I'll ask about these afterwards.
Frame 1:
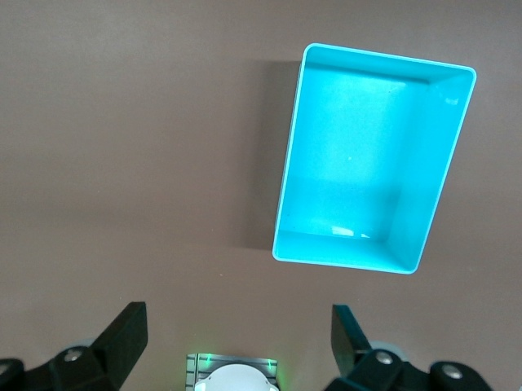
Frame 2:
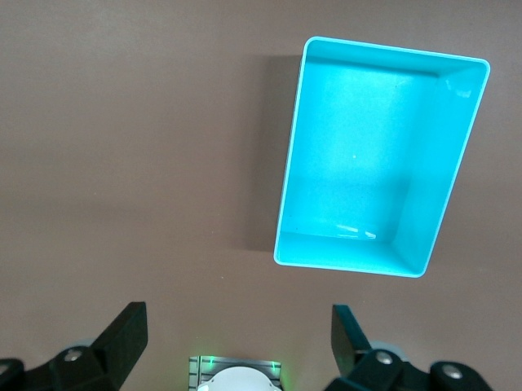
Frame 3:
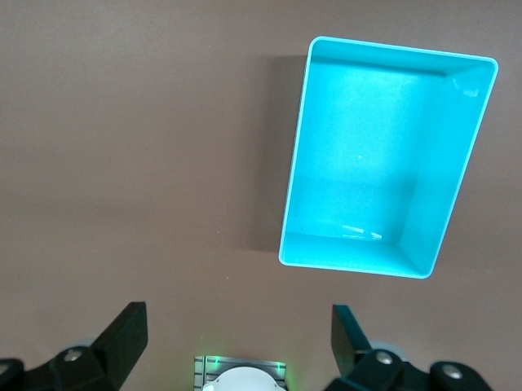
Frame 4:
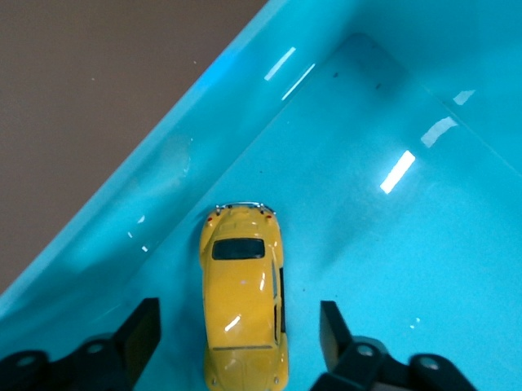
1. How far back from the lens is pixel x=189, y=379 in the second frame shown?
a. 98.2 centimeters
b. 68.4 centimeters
b. 68.4 centimeters
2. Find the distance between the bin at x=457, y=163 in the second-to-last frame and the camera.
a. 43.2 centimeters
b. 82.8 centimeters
a. 43.2 centimeters
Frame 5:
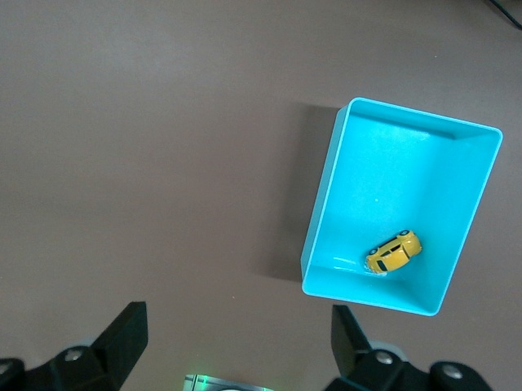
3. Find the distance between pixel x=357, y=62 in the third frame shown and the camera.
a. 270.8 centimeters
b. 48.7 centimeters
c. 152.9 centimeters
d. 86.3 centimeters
b. 48.7 centimeters
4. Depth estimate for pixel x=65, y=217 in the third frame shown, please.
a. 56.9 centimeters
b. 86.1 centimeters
a. 56.9 centimeters
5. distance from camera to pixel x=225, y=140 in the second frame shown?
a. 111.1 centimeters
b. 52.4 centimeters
b. 52.4 centimeters
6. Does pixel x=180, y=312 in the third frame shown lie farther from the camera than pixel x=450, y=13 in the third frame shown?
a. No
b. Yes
b. Yes
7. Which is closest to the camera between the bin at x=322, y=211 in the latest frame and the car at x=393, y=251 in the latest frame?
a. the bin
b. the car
a. the bin
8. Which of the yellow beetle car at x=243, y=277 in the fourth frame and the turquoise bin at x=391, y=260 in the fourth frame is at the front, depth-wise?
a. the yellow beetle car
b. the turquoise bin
a. the yellow beetle car
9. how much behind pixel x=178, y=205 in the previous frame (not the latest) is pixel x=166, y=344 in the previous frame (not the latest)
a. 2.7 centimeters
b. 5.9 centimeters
a. 2.7 centimeters
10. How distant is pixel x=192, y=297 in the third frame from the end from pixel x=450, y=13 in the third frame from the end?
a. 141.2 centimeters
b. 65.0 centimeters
b. 65.0 centimeters
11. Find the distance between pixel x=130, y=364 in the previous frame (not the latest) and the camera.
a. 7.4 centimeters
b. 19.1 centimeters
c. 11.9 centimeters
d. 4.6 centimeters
c. 11.9 centimeters
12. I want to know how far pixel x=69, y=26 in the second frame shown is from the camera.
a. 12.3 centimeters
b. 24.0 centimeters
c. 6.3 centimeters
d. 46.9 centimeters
d. 46.9 centimeters
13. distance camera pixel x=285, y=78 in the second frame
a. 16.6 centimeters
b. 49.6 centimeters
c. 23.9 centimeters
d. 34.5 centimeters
b. 49.6 centimeters
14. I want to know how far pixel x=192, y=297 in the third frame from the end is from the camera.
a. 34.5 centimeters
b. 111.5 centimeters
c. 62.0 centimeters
c. 62.0 centimeters
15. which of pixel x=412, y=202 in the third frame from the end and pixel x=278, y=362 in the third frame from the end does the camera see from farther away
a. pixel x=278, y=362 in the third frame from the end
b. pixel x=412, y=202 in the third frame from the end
a. pixel x=278, y=362 in the third frame from the end
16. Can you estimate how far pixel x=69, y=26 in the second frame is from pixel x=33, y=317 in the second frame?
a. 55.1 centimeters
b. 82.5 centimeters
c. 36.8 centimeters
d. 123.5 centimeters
a. 55.1 centimeters
